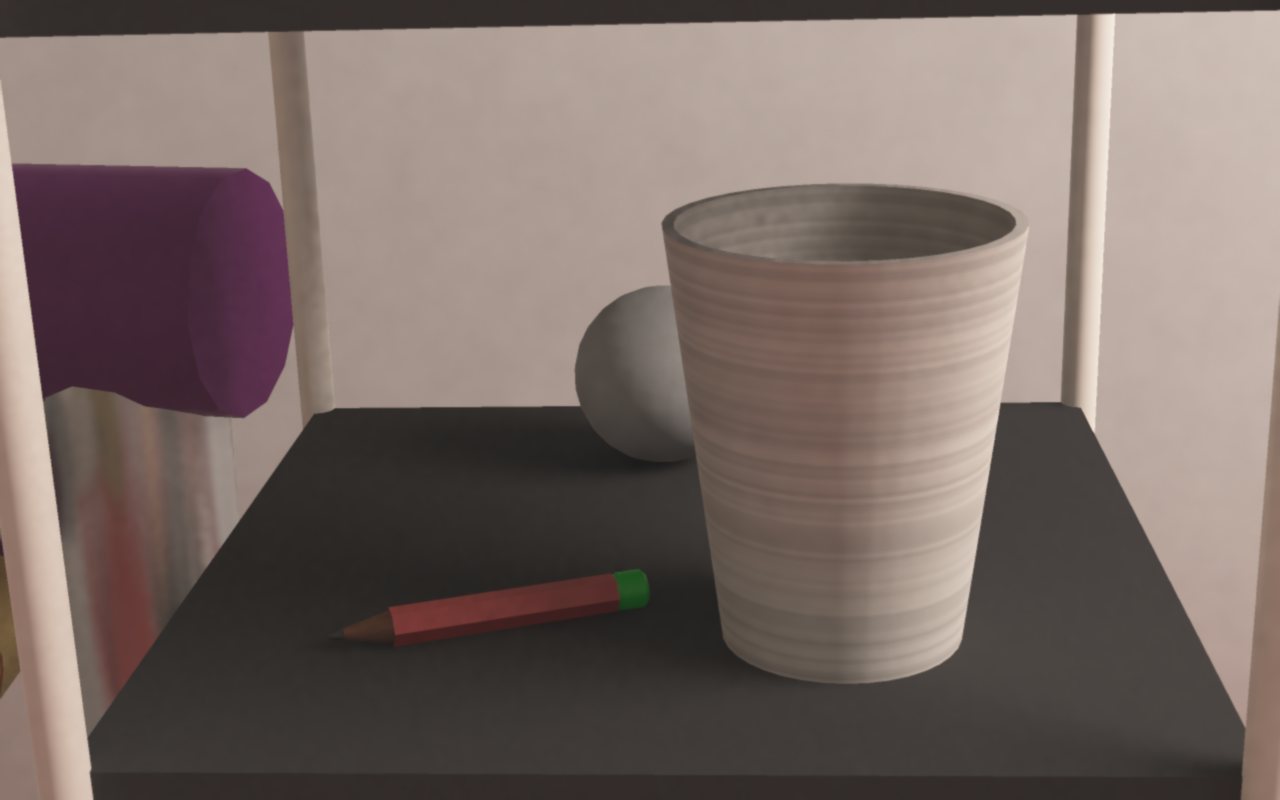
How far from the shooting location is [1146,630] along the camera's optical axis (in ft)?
1.594

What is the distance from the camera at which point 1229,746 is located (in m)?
0.427

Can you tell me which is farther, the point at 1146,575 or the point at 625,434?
the point at 625,434

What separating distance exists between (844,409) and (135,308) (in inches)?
12.97

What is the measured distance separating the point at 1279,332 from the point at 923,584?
111 mm

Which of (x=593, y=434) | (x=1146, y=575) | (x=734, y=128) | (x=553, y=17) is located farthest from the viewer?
(x=734, y=128)

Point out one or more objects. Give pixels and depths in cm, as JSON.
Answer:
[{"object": "cup", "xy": [844, 413], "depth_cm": 43.1}]

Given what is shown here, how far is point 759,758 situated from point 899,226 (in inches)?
5.82

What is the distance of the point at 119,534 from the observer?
71.1 centimetres

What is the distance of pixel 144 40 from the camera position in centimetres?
117.3

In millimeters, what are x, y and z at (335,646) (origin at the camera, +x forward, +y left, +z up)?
(490, 79, -64)

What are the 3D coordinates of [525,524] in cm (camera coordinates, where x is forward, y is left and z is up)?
(56.8, 3.4, -3.7)

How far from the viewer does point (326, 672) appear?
476mm

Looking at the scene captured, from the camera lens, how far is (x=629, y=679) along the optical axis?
1.534 ft

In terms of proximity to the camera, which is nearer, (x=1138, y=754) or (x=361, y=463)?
(x=1138, y=754)

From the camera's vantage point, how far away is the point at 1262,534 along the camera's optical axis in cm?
39.6

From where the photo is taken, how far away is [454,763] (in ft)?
1.410

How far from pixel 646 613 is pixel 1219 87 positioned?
684 millimetres
